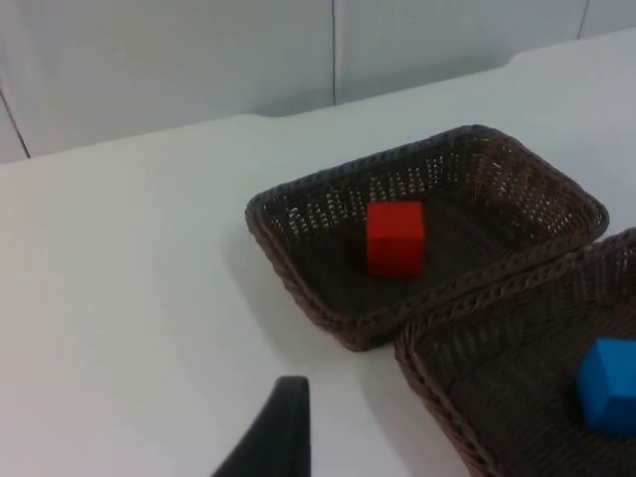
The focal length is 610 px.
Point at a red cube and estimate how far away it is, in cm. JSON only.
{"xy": [395, 236], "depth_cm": 52.2}
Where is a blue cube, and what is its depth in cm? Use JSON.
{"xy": [607, 386], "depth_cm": 42.1}
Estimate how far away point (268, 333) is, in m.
0.534
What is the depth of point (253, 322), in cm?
54.3
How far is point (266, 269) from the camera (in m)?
0.592
